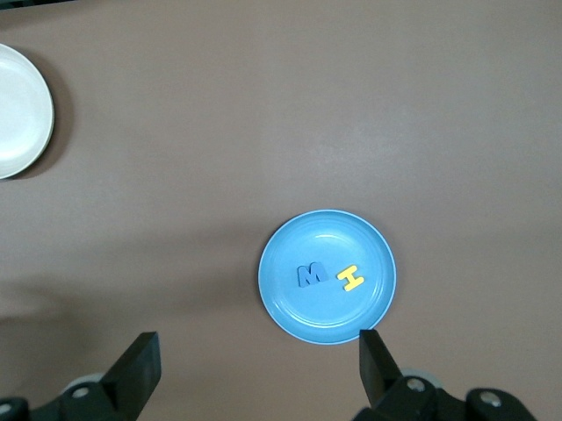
Question: lateral delta fingertips to the blue plate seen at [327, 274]
A. right: 3.1 inches
B. left: 3.1 inches
Answer: A

Question: What's the camera depth reading for the blue plate?
A. 11.5 inches
B. 6.7 inches
C. 3.8 inches
D. 19.9 inches
Answer: D

